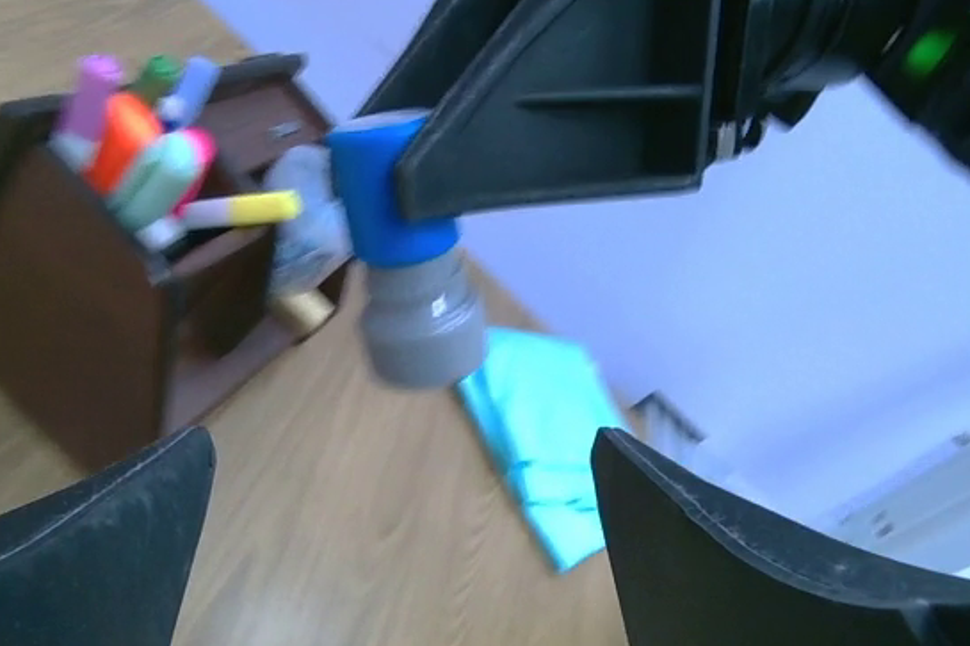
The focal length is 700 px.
Prompt: To get my fingers lined up with the organizer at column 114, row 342, which way and how far do I move sideways (centimeters)?
Response: left 12.2cm

Prompt: By how much should the gripper move forward to bring its tips level with the organizer (centimeters)?
Response: 10.5cm

